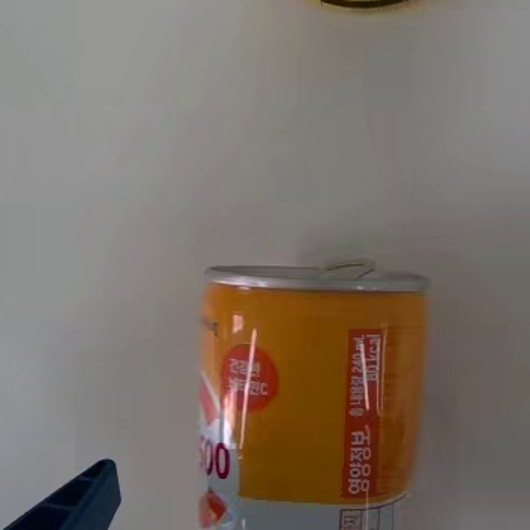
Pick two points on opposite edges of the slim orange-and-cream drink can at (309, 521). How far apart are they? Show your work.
Physical span: about 4.4 cm
Opposite edges: (199, 520), (399, 523)
Span in the image = sqrt((399 - 199)^2 + (523 - 520)^2) = 200 px
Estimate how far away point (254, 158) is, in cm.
16.4
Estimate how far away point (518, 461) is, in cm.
16.3
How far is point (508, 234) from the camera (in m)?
0.16
